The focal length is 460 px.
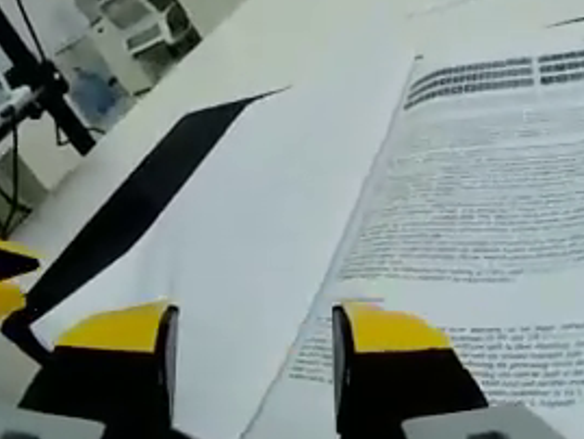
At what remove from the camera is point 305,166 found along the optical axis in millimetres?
305

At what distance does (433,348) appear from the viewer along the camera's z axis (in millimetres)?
94

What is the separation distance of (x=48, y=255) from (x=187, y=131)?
198 millimetres

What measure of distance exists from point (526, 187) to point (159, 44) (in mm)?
3307

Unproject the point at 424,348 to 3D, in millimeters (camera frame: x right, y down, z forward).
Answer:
(28, 29, 94)

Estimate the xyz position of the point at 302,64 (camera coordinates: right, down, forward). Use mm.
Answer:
(13, -162, 464)

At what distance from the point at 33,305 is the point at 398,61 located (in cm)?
36.8

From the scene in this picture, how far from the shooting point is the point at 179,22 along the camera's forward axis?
9.787 feet

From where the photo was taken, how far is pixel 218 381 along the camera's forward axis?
0.658 feet

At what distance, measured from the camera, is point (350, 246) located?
8.95 inches

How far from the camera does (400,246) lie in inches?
8.26

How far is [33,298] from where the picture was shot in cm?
35.8

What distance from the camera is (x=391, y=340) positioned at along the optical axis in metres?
0.098

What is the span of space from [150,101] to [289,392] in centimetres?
57.2

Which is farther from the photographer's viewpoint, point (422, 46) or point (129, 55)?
point (129, 55)

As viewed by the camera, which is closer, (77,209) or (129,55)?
(77,209)

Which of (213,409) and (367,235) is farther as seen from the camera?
(367,235)

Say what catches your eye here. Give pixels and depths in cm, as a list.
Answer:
- printed page [511, 192]: 19.7 cm
